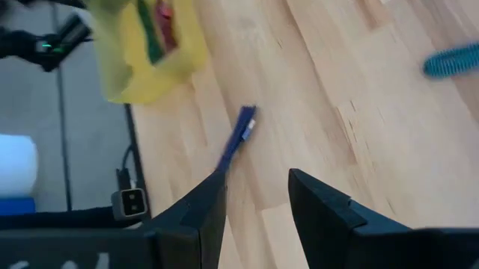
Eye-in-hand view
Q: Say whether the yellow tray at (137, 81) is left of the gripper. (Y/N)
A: Y.
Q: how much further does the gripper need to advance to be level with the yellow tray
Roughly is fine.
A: 290 millimeters.
